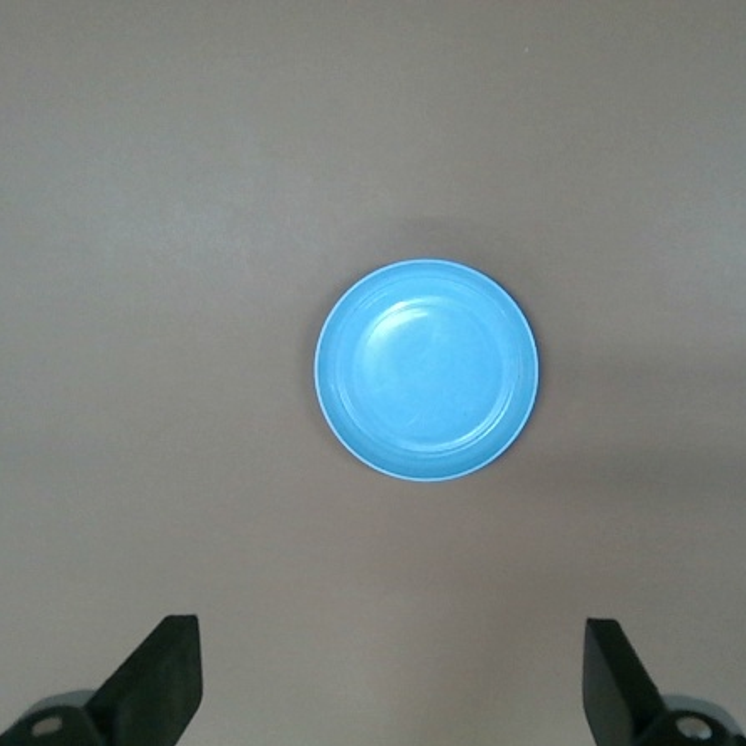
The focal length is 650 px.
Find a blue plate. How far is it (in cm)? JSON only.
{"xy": [424, 369], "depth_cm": 60.0}
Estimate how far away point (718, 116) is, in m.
0.560
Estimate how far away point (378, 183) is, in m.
0.576
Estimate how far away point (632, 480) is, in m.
0.621
